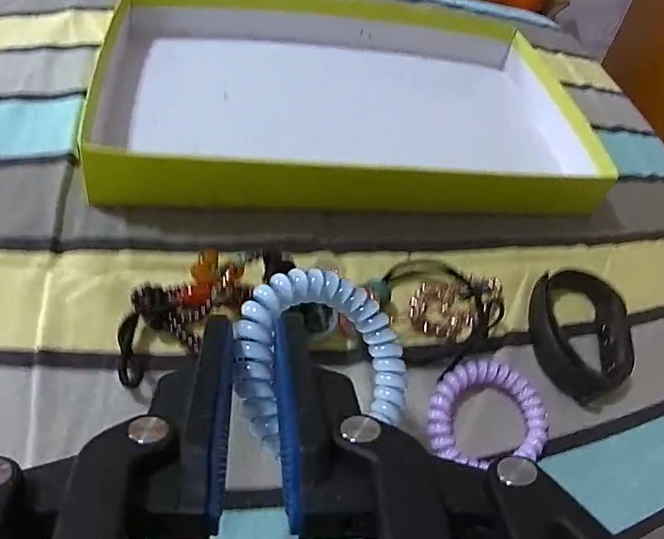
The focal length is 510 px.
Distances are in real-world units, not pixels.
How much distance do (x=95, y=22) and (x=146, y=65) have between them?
0.069 metres

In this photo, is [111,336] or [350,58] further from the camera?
[350,58]

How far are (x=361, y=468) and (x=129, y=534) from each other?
1.48 inches

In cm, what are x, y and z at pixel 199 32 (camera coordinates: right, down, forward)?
(-8.1, -14.8, 28.8)

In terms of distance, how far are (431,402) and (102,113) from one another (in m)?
0.195

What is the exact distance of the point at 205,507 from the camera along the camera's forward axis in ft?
0.225

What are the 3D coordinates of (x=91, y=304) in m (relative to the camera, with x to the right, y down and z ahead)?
(-0.091, 0.015, 0.180)

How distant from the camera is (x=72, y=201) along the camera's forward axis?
7.97 inches

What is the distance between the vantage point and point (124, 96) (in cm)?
24.2

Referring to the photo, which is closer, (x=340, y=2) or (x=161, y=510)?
(x=161, y=510)

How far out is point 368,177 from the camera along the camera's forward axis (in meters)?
0.215

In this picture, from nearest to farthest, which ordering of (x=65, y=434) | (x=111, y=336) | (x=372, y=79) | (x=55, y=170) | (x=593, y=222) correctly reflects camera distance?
1. (x=65, y=434)
2. (x=111, y=336)
3. (x=55, y=170)
4. (x=593, y=222)
5. (x=372, y=79)

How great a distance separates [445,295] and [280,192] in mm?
85

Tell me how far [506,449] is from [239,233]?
0.144 metres

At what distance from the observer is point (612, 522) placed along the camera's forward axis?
0.578 feet

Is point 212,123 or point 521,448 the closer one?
point 521,448

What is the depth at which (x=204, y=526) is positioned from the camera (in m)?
0.068

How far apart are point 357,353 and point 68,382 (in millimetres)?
108

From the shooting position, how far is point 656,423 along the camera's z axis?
0.208 m

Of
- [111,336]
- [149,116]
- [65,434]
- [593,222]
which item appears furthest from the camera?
[593,222]

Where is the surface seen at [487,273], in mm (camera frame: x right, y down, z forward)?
(74, 3, 235)

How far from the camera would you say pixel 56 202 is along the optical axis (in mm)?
200

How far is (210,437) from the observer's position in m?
0.080
